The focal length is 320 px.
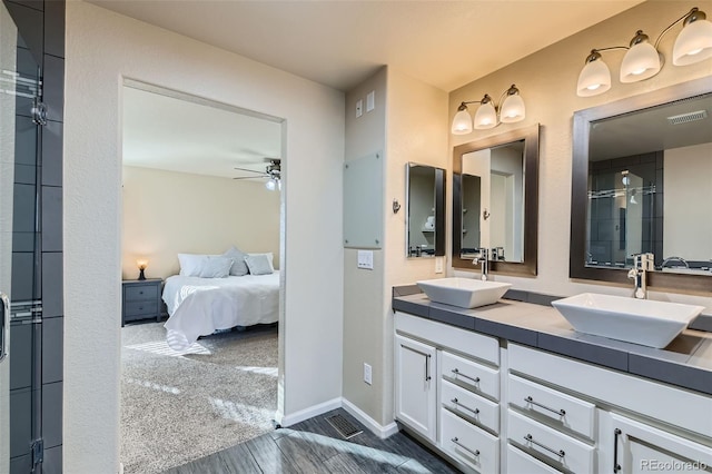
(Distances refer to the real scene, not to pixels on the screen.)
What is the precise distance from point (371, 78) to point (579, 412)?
218 cm

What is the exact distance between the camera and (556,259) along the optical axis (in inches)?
73.7

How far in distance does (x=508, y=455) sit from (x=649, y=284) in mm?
1045

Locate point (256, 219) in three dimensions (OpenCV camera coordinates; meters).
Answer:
(-1.99, -0.34, 6.43)

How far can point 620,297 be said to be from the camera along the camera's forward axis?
156 centimetres

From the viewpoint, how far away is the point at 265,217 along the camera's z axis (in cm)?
654

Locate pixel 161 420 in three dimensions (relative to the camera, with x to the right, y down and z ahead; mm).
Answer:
(-1370, 1292, 2273)

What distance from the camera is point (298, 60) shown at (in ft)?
6.74

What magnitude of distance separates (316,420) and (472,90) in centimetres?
261

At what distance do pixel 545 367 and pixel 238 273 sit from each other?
4.87 meters

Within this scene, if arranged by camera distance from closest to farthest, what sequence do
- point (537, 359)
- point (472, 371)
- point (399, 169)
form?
point (537, 359) → point (472, 371) → point (399, 169)

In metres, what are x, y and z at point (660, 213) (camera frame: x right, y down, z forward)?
(1.43, -0.11, 1.52)

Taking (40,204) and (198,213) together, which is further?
(198,213)

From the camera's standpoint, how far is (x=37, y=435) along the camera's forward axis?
1.43m

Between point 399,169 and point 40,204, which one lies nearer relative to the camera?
point 40,204

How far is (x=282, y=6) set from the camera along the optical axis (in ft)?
5.13

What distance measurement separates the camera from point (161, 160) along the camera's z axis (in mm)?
4770

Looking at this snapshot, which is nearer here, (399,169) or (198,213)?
(399,169)

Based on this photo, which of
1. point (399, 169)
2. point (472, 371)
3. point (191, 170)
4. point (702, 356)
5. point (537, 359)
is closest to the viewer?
point (702, 356)

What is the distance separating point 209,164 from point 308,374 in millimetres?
3845

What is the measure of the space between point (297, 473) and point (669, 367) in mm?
1765

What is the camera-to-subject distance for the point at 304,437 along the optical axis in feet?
6.89

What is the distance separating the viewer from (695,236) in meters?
1.42
